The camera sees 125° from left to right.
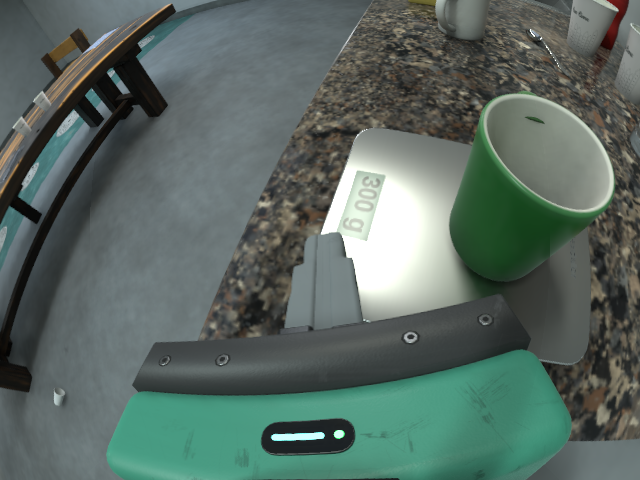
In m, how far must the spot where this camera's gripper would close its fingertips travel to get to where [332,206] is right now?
0.07

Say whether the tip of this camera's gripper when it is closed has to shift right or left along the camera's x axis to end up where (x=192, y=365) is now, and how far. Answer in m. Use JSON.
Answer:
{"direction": "left", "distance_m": 0.040}

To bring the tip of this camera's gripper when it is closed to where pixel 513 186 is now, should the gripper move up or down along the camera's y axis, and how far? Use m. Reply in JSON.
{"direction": "up", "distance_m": 0.027}

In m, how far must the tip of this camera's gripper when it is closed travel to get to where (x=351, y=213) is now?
0.06

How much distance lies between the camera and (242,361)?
0.07 m

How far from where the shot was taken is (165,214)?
4.931ft

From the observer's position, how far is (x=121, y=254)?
4.755ft

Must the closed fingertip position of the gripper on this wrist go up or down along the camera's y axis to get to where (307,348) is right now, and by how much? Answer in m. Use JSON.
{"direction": "down", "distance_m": 0.023}

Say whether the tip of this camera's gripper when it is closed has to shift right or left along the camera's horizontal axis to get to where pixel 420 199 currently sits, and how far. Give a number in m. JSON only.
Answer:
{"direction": "right", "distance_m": 0.072}

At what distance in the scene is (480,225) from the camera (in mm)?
140

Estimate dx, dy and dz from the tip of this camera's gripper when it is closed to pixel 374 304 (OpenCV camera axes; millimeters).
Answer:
(31, 37, 20)

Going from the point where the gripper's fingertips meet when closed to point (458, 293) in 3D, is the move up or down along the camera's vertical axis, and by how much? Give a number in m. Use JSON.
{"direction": "down", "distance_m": 0.030}

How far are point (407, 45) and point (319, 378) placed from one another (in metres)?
0.43

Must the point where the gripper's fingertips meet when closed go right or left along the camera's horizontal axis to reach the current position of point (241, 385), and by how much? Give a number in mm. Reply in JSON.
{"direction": "left", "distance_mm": 23}

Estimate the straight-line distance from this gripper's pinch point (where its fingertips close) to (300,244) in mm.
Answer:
71

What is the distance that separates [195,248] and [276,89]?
1209 mm

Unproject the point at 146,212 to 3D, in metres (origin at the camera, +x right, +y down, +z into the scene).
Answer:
(-1.042, -0.165, 1.546)

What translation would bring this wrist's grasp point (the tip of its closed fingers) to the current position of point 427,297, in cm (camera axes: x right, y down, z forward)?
(6.6, 3.2, 1.5)

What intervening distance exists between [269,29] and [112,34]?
151.0cm

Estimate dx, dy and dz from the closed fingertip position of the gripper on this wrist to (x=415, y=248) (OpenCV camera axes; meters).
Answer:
(0.062, 0.001, 0.031)
